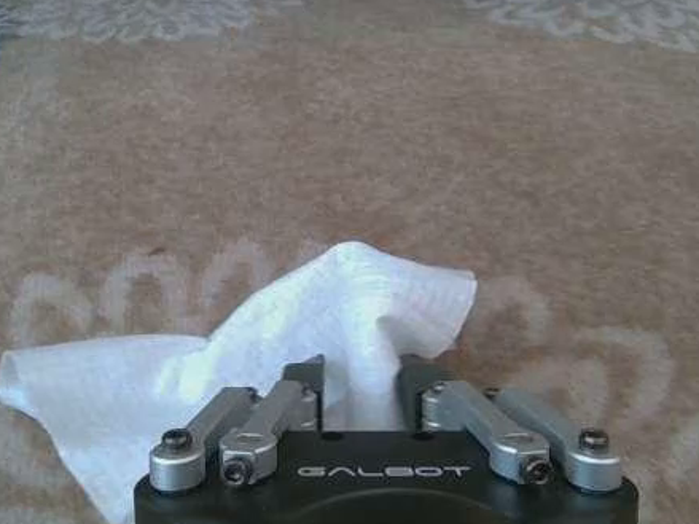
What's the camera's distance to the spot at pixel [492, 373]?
Around 25.3 centimetres.
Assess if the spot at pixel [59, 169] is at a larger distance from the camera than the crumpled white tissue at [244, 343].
Yep.
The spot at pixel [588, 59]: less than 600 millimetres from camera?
Yep.
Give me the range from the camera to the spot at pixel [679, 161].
Around 37.9 centimetres.
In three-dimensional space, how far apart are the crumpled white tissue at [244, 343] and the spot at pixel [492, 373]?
Around 10.0 centimetres.
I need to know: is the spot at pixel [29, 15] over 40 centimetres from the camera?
Yep.
